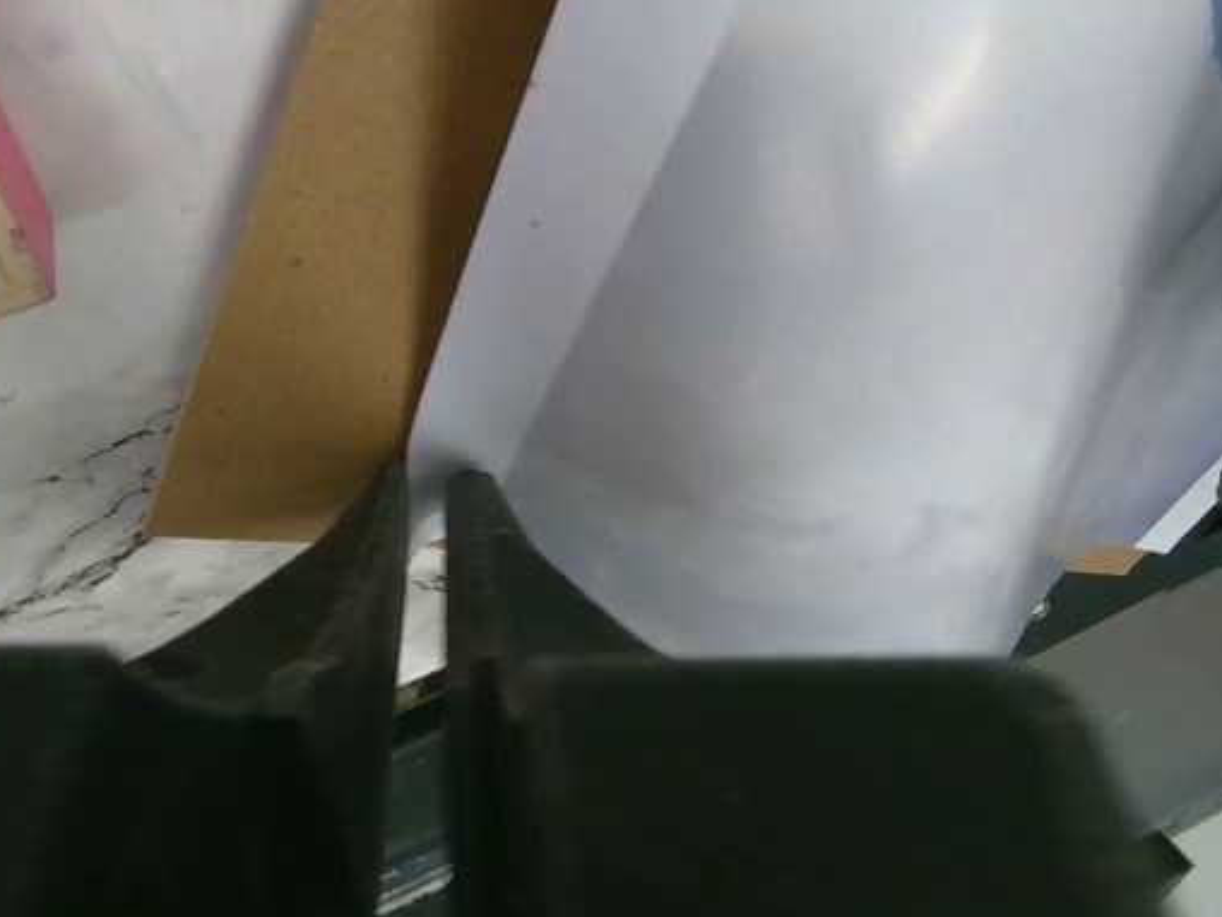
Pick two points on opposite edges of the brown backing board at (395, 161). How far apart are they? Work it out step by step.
True size ≈ 2.8 cm
Endpoints: (283, 122), (487, 193)
Apparent size = √((487 − 283)² + (193 − 122)²) = 216 px
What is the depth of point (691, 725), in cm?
3.2
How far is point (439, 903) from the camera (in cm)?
26.9
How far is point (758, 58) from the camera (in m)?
0.126
